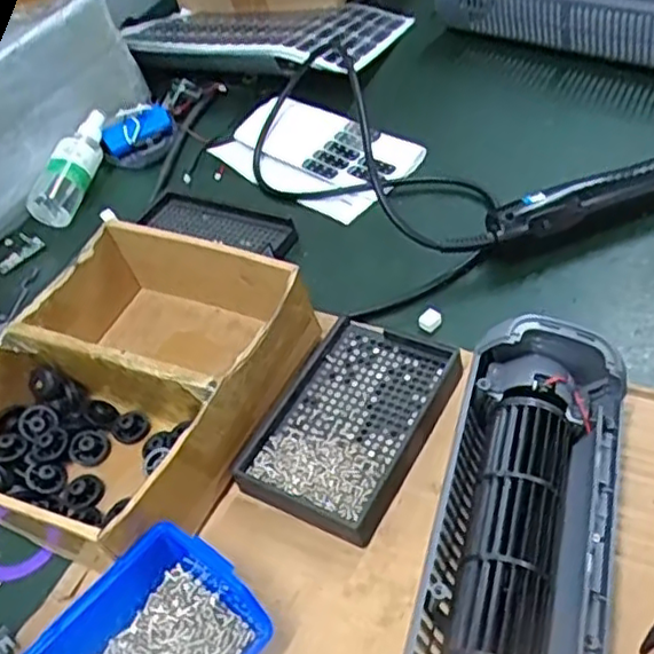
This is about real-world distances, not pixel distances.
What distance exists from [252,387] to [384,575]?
0.131 meters

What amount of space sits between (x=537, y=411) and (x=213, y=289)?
0.257 m

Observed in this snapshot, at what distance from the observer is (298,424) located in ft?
1.486

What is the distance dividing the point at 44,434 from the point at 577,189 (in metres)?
0.406

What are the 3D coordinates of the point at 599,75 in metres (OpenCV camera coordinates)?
(0.259, -0.240, 0.683)

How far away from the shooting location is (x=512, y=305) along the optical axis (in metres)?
0.509

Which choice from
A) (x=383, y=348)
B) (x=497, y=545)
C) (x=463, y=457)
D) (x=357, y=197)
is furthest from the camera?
(x=357, y=197)

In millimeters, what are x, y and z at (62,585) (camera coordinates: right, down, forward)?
(-152, 149, 425)

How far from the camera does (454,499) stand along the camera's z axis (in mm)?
362

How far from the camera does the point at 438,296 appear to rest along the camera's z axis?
0.527 meters

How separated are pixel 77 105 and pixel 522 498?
58.4 centimetres

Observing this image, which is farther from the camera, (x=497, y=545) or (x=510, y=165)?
(x=510, y=165)

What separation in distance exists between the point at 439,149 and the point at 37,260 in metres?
0.441

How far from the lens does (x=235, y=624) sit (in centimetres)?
37.1

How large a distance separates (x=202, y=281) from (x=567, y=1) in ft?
1.493

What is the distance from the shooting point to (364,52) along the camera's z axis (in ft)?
2.507

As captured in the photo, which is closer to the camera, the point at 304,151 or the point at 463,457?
the point at 463,457

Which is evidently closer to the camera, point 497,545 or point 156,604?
point 497,545

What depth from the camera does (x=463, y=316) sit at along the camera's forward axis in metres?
0.506

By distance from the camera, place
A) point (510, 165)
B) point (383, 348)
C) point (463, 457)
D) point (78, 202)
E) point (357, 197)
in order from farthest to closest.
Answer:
point (510, 165)
point (78, 202)
point (357, 197)
point (383, 348)
point (463, 457)

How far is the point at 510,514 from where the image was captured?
33.8cm

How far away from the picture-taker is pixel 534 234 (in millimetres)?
515

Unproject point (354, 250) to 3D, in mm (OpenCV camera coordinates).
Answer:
(23, -63, 595)
